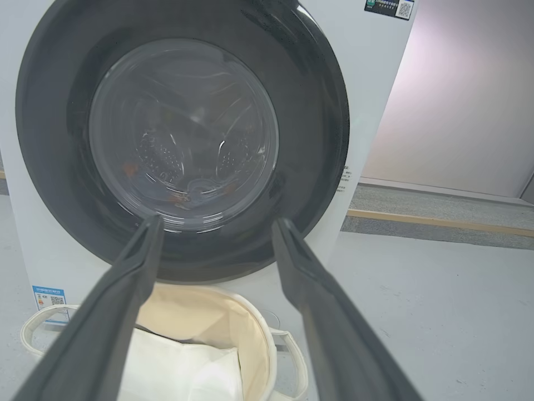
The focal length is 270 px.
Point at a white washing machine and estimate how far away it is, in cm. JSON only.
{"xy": [189, 109], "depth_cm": 42.3}
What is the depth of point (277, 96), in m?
0.38
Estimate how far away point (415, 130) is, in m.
1.41
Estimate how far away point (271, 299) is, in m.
0.58
